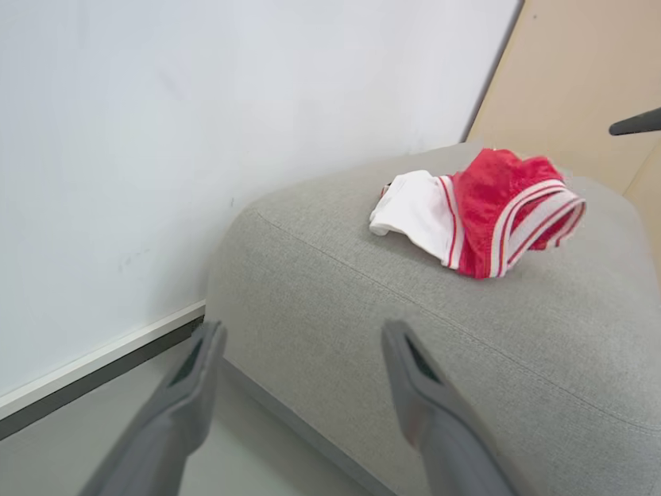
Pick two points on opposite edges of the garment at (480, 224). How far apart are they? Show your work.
Physical size ≈ 12.4 cm
Edges: (464, 170), (496, 277)
Size in pixels = √((496 - 464)² + (277 - 170)²) = 112 px
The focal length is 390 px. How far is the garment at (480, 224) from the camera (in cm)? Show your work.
Depth = focal length × physical size / size in pixels = 390 × 12.4 / 112 = 43.2 cm
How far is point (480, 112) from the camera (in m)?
1.445
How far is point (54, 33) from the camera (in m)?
0.342
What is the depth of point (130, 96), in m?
0.430
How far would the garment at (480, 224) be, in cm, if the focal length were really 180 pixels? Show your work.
Depth = focal length × physical size / size in pixels = 180 × 12.4 / 112 = 19.9 cm
